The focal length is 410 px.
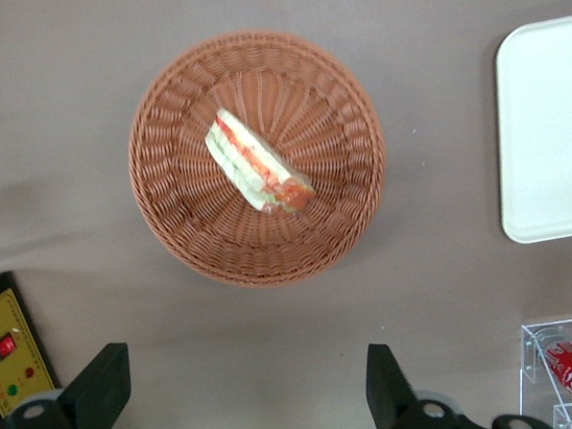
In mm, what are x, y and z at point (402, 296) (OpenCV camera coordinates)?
(162, 115, 563)

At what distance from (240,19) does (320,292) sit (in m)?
0.362

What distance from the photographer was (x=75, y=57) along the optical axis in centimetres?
48.4

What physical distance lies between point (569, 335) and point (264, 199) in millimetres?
494

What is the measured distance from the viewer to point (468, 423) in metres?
0.106

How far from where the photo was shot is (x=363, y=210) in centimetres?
47.3

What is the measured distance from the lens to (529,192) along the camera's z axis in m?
0.521

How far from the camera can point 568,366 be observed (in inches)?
19.55

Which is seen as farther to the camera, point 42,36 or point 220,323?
point 220,323

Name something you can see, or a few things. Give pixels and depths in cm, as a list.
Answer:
- basket (169, 221): 49.8 cm
- sandwich (257, 162): 41.1 cm

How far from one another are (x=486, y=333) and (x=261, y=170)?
1.362ft

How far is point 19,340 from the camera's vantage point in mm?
541

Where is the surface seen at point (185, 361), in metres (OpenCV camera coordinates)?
(-0.149, 0.218, 0.593)

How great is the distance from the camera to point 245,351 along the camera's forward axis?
58.7cm

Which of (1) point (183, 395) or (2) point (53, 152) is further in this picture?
(1) point (183, 395)

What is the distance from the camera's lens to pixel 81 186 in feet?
1.723

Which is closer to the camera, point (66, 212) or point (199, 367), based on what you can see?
point (66, 212)

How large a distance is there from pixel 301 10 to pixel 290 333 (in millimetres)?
421
